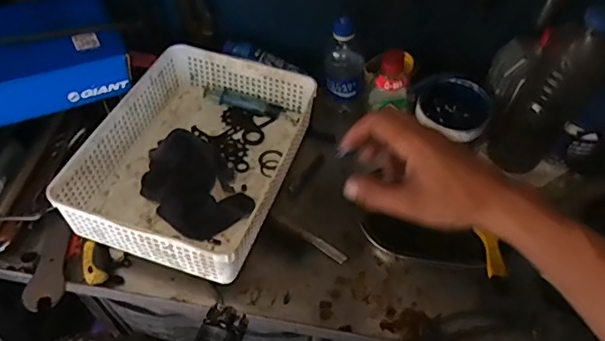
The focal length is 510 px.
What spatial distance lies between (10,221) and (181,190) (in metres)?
0.228

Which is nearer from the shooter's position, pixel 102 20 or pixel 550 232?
pixel 550 232

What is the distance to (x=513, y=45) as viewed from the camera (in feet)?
2.217

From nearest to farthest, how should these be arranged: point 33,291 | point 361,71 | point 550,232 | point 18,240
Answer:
point 550,232
point 33,291
point 18,240
point 361,71

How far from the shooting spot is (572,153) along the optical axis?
713mm

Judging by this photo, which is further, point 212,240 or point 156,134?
point 156,134

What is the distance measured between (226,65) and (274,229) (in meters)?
0.272

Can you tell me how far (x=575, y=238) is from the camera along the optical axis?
38.5cm

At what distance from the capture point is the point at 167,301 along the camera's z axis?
2.048 feet

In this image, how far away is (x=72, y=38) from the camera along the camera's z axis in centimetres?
68.4

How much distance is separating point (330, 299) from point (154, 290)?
0.741 ft

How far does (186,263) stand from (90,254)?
136 mm

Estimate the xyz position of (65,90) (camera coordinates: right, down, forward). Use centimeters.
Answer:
(-31.7, -10.7, 67.6)

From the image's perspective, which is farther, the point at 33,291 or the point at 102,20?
the point at 102,20

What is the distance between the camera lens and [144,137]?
29.67 inches

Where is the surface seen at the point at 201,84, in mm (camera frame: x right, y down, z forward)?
(-162, -139, 816)

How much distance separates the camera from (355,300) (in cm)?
62.5

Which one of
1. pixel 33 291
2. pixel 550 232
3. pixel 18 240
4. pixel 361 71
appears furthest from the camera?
pixel 361 71

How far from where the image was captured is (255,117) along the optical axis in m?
0.797

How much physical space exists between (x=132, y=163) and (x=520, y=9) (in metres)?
0.566

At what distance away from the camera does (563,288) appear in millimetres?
409

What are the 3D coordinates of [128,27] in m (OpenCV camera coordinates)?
(-0.274, -0.224, 0.795)

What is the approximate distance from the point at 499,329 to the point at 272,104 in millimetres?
451
